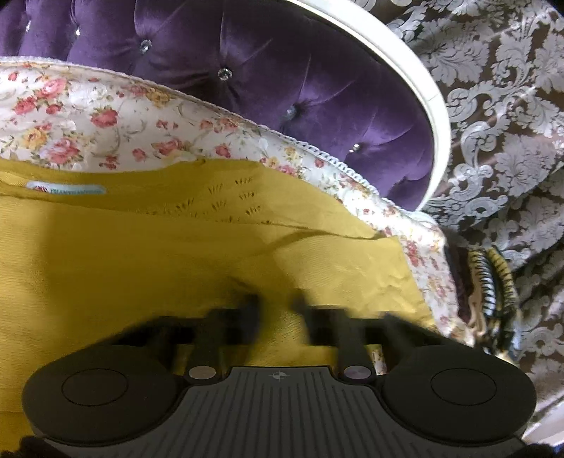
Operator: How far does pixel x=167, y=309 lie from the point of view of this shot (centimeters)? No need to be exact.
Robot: Measured from the camera, pixel x=167, y=309 is 12 cm away.
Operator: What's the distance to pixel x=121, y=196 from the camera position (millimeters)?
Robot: From where the picture was taken, pixel x=121, y=196 is about 144 mm away.
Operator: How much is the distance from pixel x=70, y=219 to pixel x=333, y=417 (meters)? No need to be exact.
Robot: distance from pixel x=70, y=219 to pixel x=333, y=417 is roughly 0.15 m
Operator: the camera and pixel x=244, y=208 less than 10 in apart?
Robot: Yes
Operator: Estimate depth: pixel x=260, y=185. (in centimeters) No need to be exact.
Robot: Relative to the camera, pixel x=260, y=185 sits at a depth of 21 cm.
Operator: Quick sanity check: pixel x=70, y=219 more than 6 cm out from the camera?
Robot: Yes
